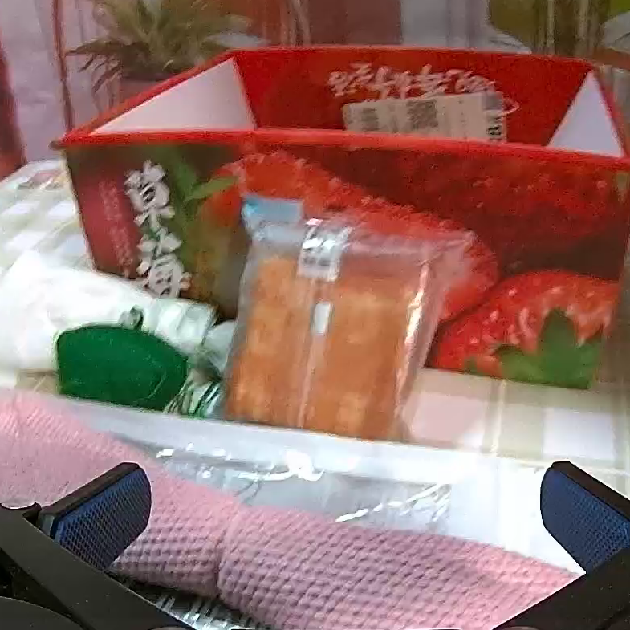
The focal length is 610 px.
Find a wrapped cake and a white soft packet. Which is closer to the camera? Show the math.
Wrapped cake: pixel (326, 343), depth ≈ 26.0 cm
White soft packet: pixel (52, 302), depth ≈ 31.8 cm
Compare the depths: 26.0 < 31.8
Closer: wrapped cake
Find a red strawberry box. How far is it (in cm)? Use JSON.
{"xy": [534, 213], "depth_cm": 25.5}
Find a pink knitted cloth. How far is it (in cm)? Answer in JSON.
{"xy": [293, 552], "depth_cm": 18.5}
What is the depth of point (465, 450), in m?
0.279
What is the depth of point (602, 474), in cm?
25.8
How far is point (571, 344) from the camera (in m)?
0.290
